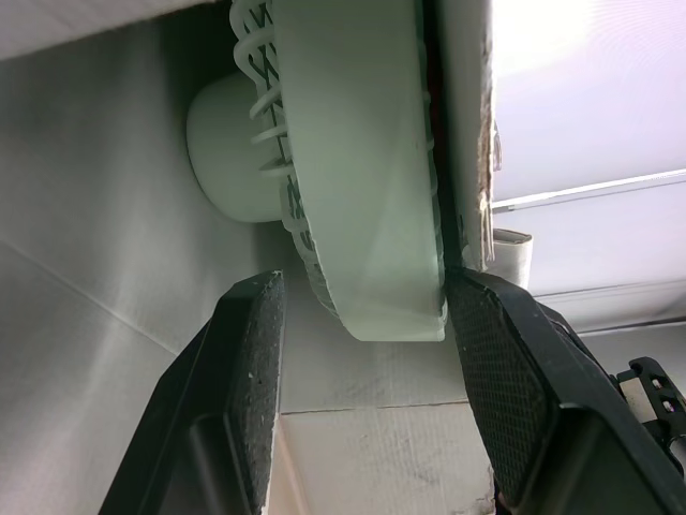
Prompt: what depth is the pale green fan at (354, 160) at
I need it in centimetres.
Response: approximately 8.3 cm

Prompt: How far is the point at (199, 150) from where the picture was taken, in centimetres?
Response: approximately 16.4 cm

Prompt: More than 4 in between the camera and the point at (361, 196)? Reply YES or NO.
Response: NO

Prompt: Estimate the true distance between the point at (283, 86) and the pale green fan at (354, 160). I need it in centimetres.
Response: approximately 1.9 cm

